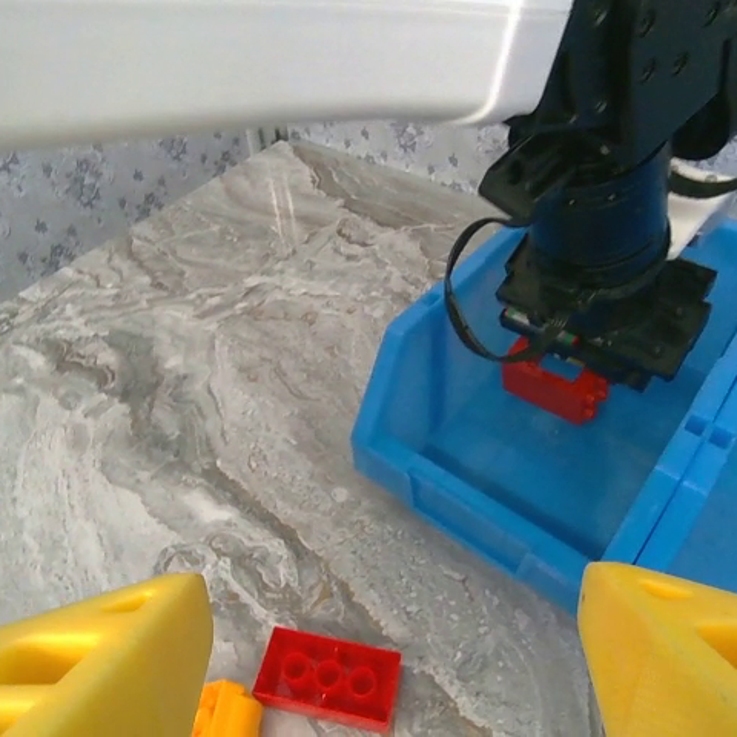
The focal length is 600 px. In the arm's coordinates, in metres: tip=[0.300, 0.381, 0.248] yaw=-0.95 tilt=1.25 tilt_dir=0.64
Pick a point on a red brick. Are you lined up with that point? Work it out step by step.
Red brick: at (329, 676)
Going straight down, the gripper lands: below the image
Error right in the image ≈ -0.038 m
Error up in the image ≈ 0.060 m
Image right, in the arm's axes = (cos(yaw), sin(yaw)) = (cos(-0.95), sin(-0.95)) = (0.582, -0.813)
Image up, in the arm's axes = (-sin(yaw), cos(yaw)) = (0.813, 0.582)
Move = error right × image right + error up × image up = -0.038 × (0.582, -0.813) + 0.060 × (0.813, 0.582) = (0.027, 0.066) m
Goal = tip + move = (0.300, 0.381) + (0.027, 0.066) = (0.327, 0.447) m
Length of the move = √(0.027² + 0.066²) = 0.071 m
Lined up (within 0.02 m)? 0.071 ≥ 0.02, so no
